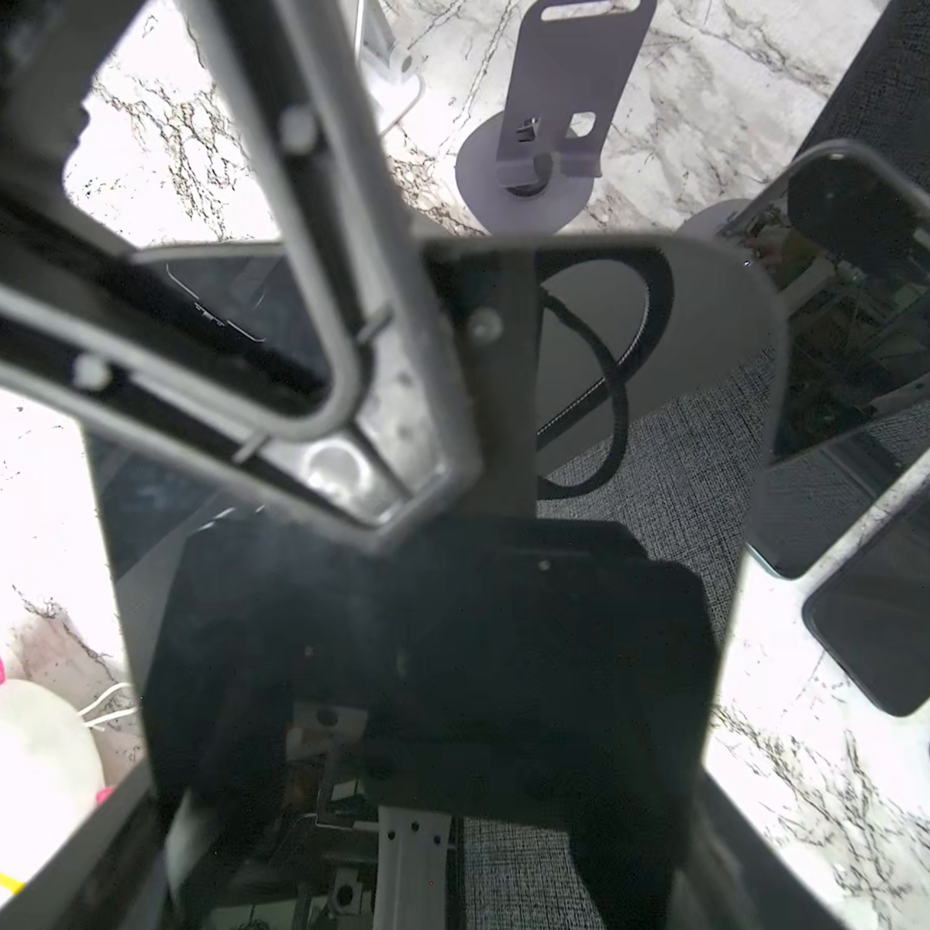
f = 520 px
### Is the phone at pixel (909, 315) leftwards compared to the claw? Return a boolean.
false

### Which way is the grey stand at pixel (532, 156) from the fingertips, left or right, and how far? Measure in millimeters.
Estimate: 80 mm right.

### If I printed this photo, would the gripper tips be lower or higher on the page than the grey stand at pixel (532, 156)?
In the photo, the gripper tips appear lower than the grey stand at pixel (532, 156).

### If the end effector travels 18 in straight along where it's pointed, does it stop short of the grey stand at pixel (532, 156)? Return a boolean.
false

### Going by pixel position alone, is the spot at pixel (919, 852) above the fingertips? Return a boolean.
False.

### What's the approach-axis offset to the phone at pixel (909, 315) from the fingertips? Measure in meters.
Looks like 0.074 m.

